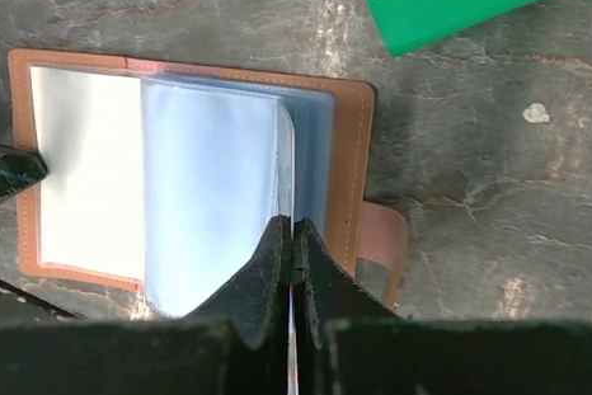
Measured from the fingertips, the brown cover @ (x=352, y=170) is 38 mm away.
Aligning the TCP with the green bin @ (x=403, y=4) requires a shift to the right.
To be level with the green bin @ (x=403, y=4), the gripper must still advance 21 mm.
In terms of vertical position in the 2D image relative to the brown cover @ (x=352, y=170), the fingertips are further down.
